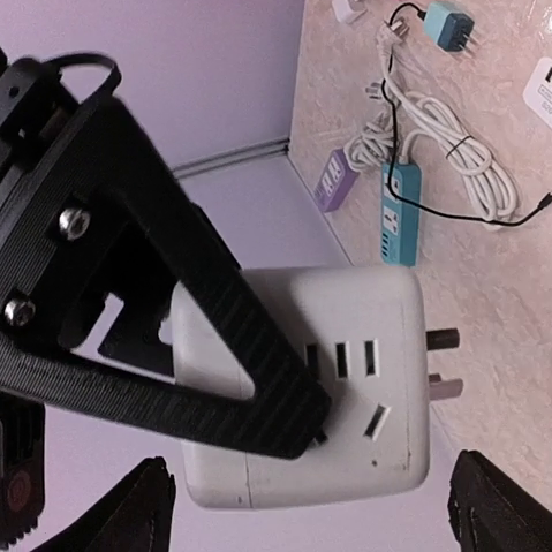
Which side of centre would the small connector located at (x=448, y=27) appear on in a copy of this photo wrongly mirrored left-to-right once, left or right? Left
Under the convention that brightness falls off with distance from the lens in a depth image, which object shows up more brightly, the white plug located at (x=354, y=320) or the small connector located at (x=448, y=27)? The white plug
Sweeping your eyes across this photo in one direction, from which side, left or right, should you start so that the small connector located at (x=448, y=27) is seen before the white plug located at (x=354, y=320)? Right
